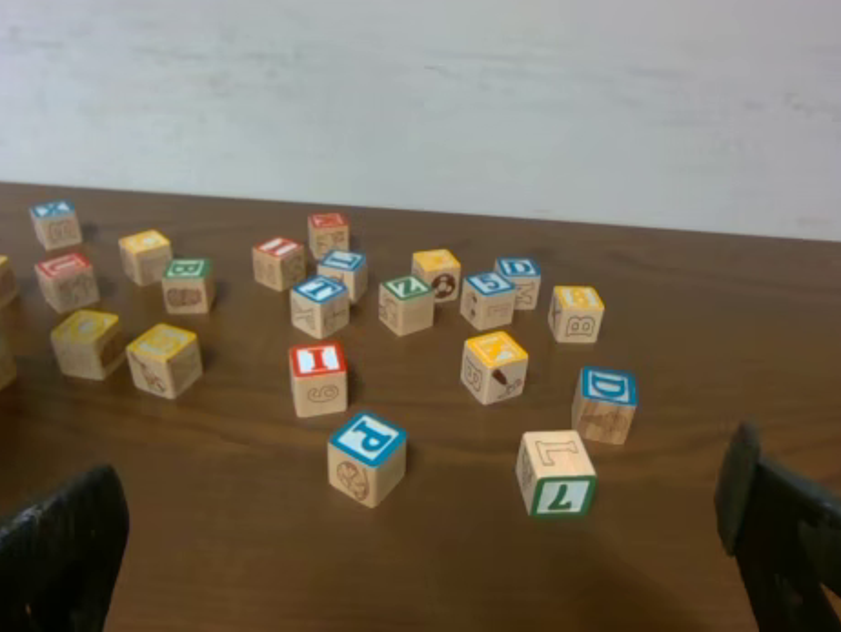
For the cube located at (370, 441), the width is 41mm.
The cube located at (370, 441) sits 293mm from the camera.
